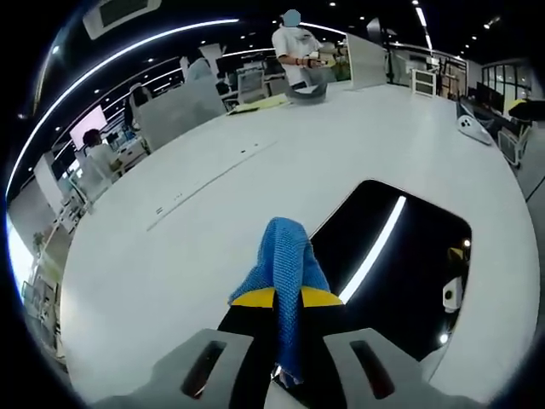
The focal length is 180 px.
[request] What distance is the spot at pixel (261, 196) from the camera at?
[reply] 0.230 metres
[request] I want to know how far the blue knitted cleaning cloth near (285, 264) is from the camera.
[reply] 0.113 metres
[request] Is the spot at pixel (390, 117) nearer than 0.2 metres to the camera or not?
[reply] no
